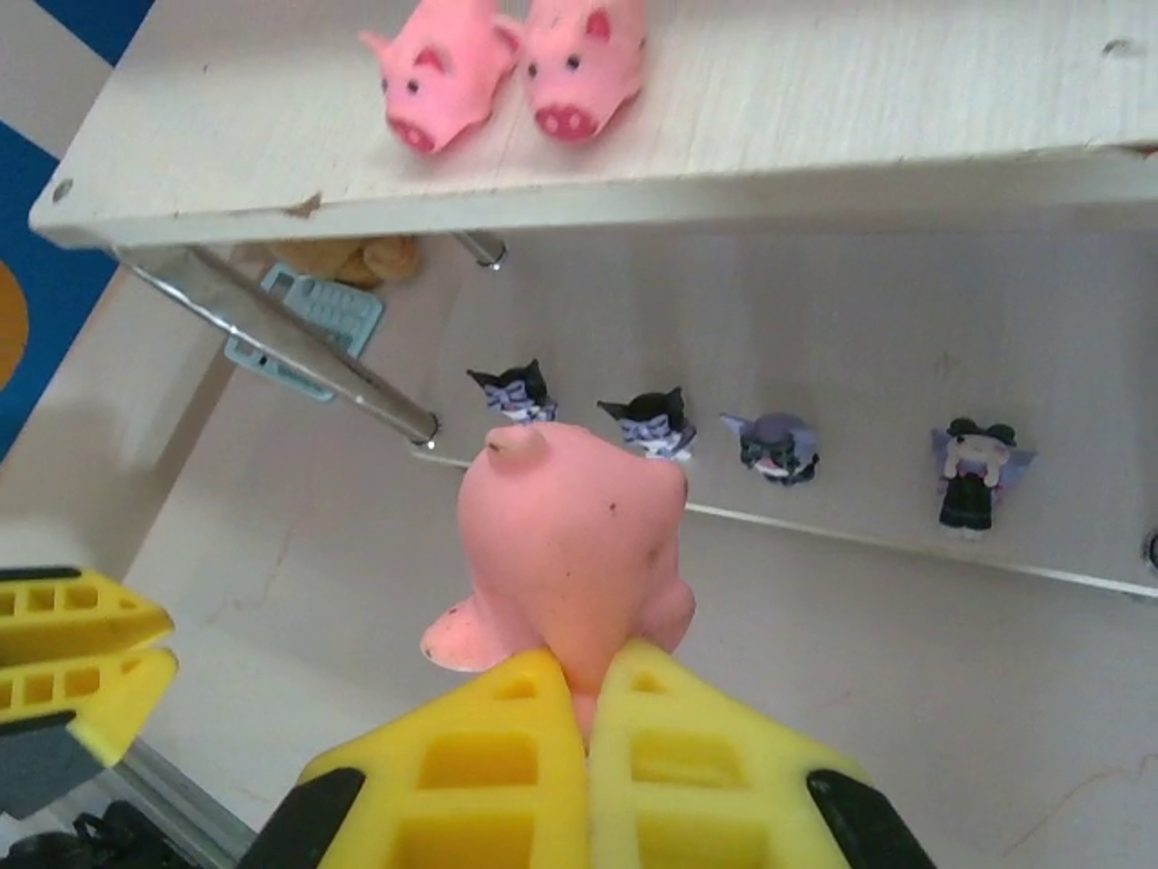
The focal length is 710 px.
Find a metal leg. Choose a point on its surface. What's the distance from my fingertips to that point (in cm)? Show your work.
Where the fingertips would meet: pixel (585, 689), depth ≈ 9.4 cm
Metal leg: pixel (190, 276), depth ≈ 37.0 cm
Ahead = object depth - fingertip depth = 37.0 - 9.4 = 27.6 cm
Right of the fingertips ≈ -20.3 cm
Down from the fingertips ≈ -11.7 cm
Total distance = sqrt(ahead^2 + right^2 + down^2) = sqrt(27.6^2 + (-20.3)^2 + (-11.7)^2) = 36.2 cm
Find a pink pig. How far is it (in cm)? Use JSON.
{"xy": [569, 516], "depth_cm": 8.5}
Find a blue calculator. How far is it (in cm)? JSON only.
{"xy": [339, 308], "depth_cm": 72.6}
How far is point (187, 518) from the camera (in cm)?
73.0
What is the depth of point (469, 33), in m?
0.192
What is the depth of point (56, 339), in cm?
69.6
